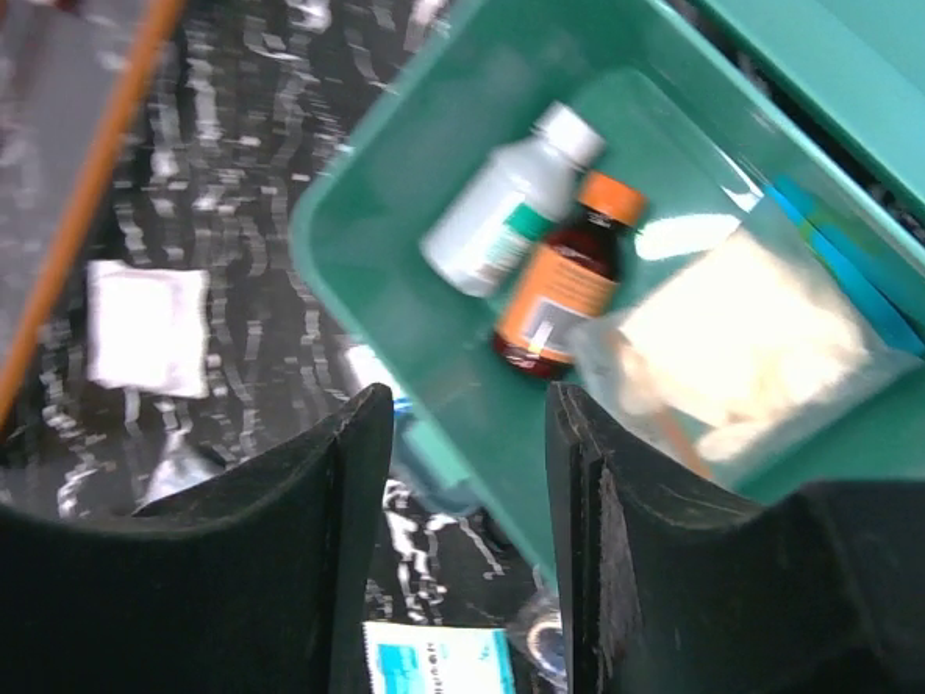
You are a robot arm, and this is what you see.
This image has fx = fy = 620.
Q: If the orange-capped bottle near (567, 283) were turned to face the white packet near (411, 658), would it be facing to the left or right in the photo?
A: left
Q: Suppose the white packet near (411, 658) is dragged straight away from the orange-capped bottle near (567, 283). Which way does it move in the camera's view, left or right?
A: left
